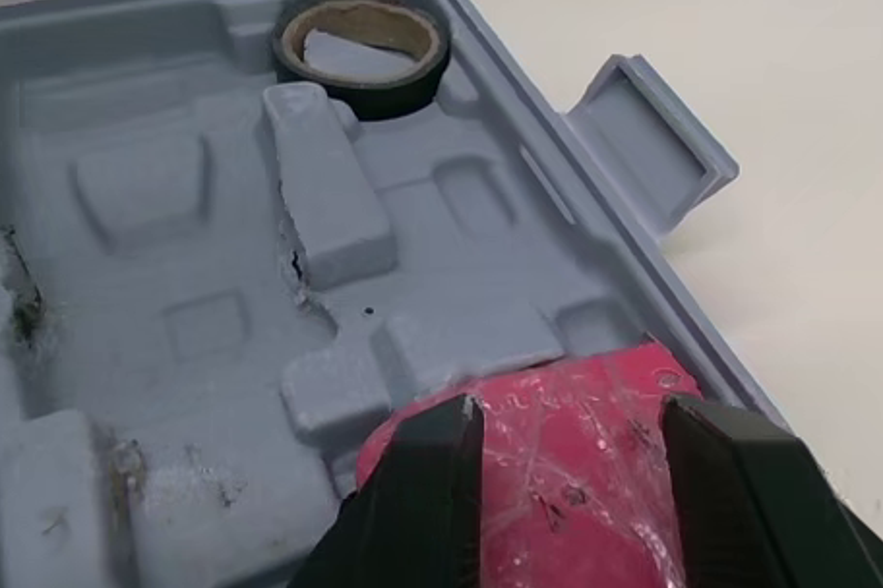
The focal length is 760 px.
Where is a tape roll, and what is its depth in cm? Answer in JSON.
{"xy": [374, 24], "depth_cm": 19.5}
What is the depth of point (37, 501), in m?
0.108
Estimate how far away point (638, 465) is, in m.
0.114
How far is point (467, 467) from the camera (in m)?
0.087
